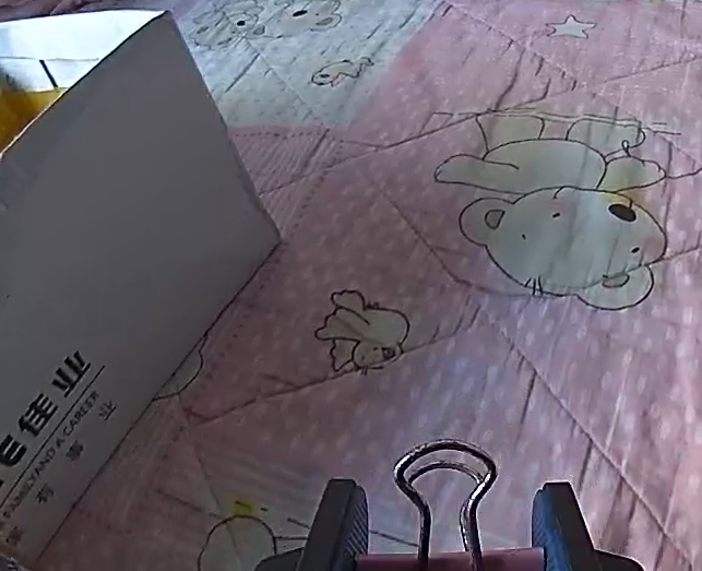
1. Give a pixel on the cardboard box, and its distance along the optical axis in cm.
<12, 328>, 20.1 centimeters
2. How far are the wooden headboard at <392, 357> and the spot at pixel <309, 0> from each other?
No wooden headboard in this image
